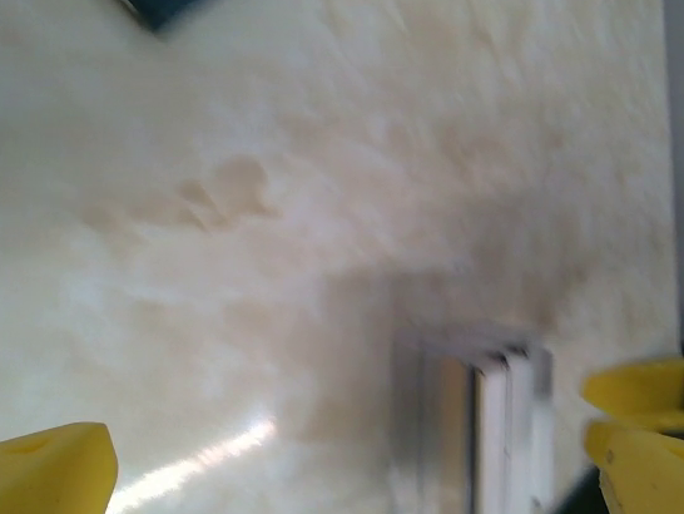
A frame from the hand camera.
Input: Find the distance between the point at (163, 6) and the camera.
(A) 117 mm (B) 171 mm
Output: (B)
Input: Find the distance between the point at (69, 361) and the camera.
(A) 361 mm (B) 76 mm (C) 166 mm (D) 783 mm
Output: (C)
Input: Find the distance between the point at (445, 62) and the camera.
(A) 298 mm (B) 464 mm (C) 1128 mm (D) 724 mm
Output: (A)
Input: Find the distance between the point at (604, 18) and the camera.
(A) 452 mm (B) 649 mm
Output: (A)
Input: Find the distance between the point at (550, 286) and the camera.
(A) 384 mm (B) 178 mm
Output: (A)
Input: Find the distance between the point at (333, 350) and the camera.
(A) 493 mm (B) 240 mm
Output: (B)
